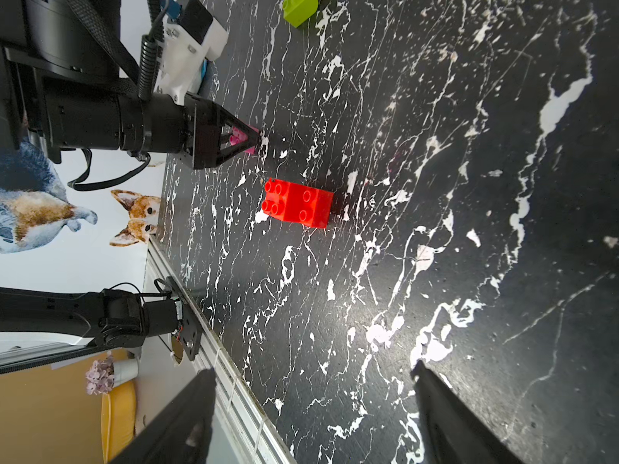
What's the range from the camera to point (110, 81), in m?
approx. 0.204 m
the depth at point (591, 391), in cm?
approx. 12.8 cm
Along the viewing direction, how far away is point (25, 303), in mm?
approx. 348 mm
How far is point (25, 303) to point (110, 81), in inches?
approx. 12.8 in
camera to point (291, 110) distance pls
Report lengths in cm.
approx. 31.5 cm
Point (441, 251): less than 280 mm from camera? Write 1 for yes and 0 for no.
1
